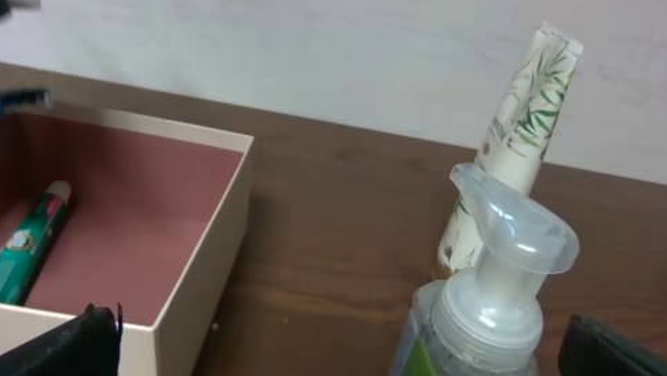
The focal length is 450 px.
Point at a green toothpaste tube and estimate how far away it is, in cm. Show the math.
Location: (2, 287)
Opposite edges: (12, 236), (43, 259)
Apparent size = √((43 − 12)² + (259 − 236)²) = 39 px
Physical size ≈ 2.6 cm
Distance from the camera = focal length × physical size / apparent size = 450 × 2.6 / 39 = 30.0 cm
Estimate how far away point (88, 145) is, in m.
0.353
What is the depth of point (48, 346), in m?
0.074
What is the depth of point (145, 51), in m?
0.583
